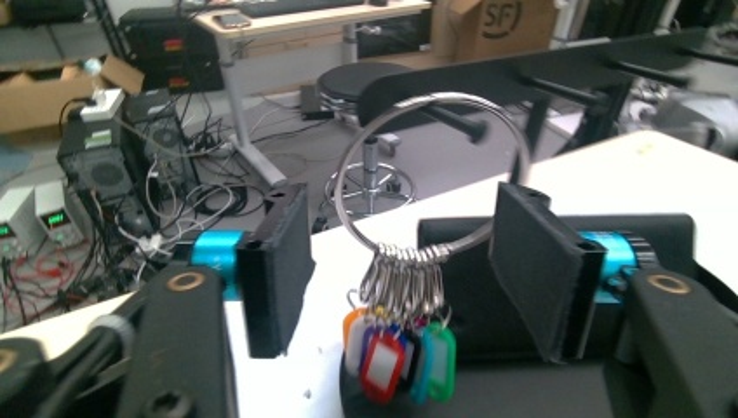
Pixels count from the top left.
Operator: Say the depth of the spot at pixel (187, 122). Use m.
Robot: It's 2.051m away.
Operator: Find the depth of the spot at pixel (331, 49). Use m.
Robot: Around 1.724m.
Operator: depth from camera for the spot at pixel (239, 30)
Use m.
Robot: Approximately 1.068m.
Operator: Length of the straight line joining the spot at pixel (632, 140) and the spot at pixel (573, 366), in m?
Robot: About 0.449m apart.
Operator: Which object has the greater depth, the spot at pixel (140, 108) or the spot at pixel (101, 147)?
Robot: Looks like the spot at pixel (140, 108).
Operator: How far does the spot at pixel (632, 140) lie from the point of view of this shot, in m?
Robot: Roughly 0.561m from the viewpoint.
Operator: Depth reading at the spot at pixel (573, 366), in m?
Robot: The spot at pixel (573, 366) sits about 0.258m away.
